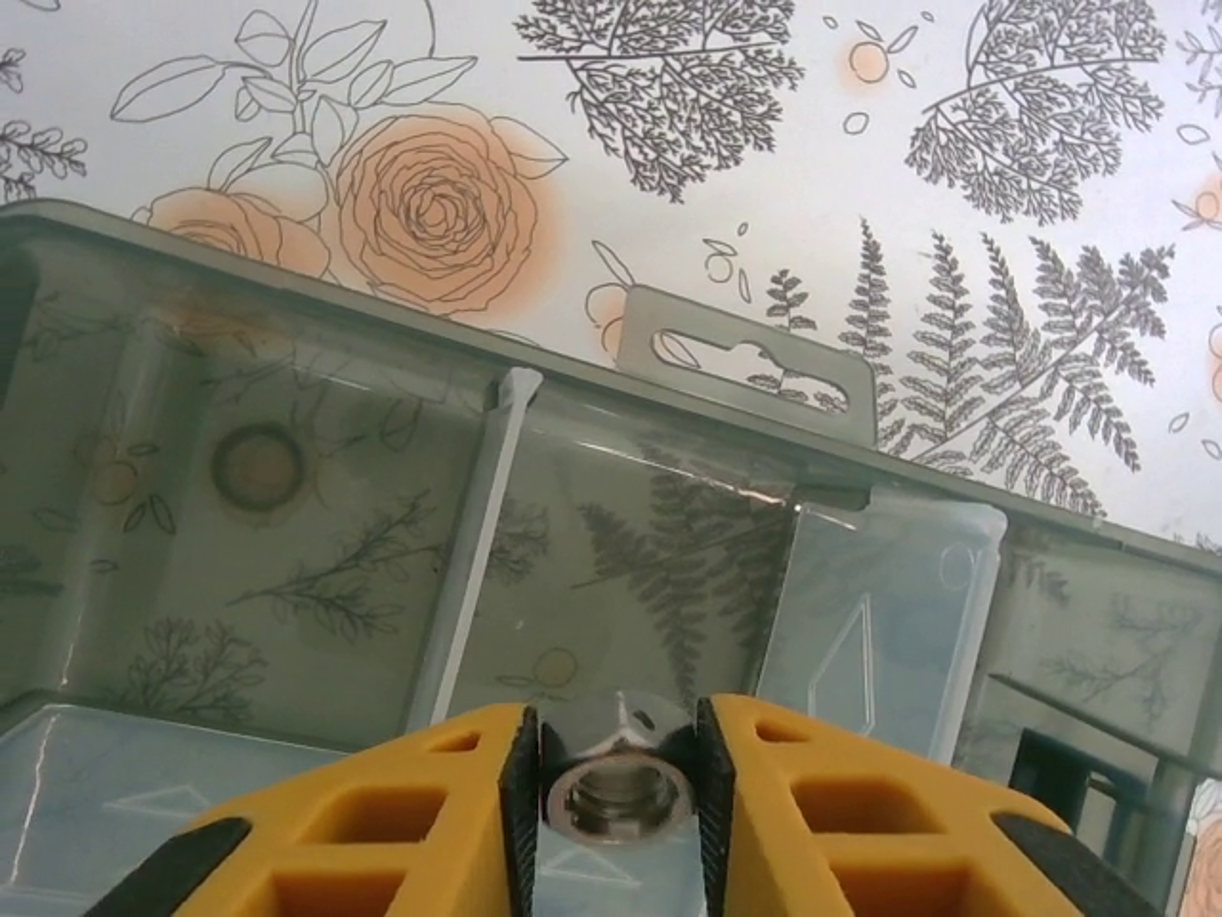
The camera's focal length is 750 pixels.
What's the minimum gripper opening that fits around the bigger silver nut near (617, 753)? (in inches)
0.7 inches.
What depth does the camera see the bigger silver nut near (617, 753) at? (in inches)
3.4 inches.
